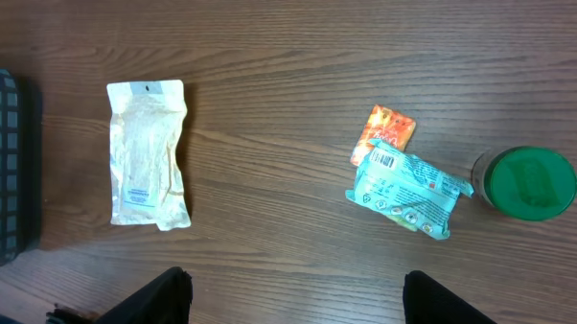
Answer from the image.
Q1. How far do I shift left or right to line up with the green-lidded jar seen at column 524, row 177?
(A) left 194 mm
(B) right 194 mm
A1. B

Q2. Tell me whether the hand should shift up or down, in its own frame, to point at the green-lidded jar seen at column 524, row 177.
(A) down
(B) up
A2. A

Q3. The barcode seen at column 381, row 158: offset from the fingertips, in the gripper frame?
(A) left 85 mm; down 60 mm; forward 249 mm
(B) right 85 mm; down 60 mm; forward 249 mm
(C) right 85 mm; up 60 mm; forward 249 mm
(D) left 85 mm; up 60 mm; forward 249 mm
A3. B

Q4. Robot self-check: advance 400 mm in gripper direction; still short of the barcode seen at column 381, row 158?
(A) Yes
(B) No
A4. B

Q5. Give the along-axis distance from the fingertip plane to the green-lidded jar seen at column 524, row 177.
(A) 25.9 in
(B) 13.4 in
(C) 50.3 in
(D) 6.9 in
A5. D

